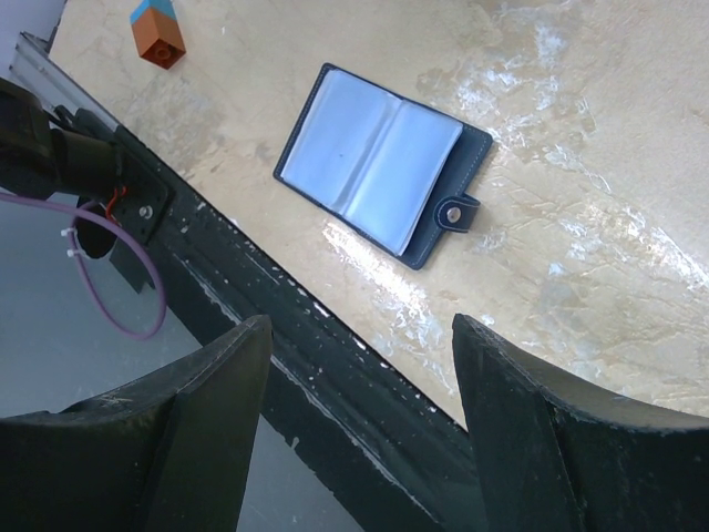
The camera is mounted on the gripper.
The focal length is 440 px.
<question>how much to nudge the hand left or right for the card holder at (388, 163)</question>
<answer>1.9 centimeters to the right</answer>
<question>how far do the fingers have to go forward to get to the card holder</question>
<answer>17.6 centimeters</answer>
